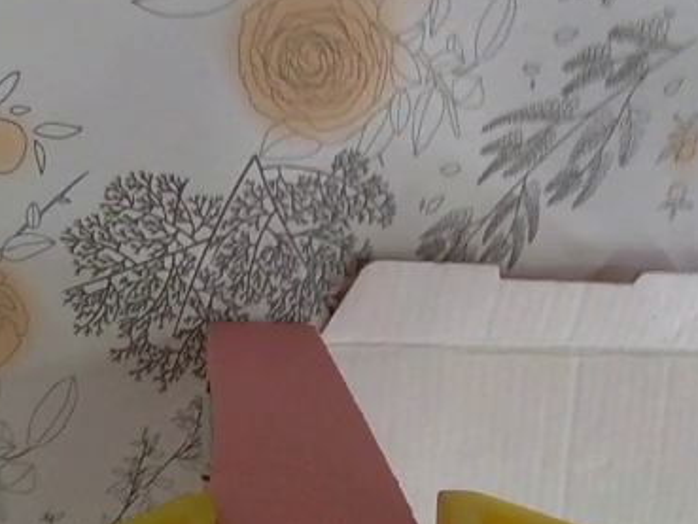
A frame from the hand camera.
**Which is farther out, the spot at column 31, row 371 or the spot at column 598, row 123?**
The spot at column 598, row 123

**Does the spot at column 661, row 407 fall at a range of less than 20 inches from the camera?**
Yes

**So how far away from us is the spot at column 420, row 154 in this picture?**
About 7.7 inches

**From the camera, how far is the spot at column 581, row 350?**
About 8.2 inches

